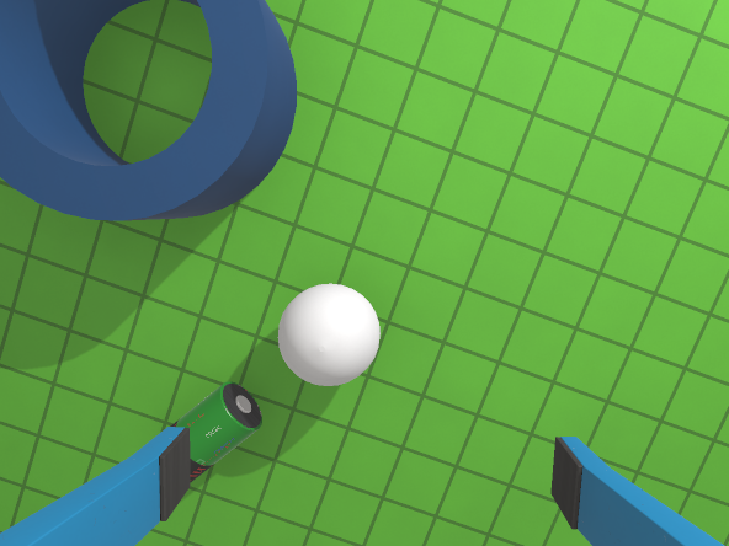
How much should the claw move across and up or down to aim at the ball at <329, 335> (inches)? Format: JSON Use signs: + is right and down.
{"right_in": -0.7, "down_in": -0.9}
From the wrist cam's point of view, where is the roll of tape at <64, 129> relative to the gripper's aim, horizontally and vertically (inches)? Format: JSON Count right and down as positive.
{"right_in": -4.9, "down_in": -4.0}
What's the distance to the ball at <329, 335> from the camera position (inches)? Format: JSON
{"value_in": 7.0}
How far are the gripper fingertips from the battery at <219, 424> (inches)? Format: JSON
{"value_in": 3.8}
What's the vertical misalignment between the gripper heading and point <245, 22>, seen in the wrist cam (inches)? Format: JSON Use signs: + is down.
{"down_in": -5.3}
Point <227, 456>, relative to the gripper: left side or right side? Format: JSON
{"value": "left"}
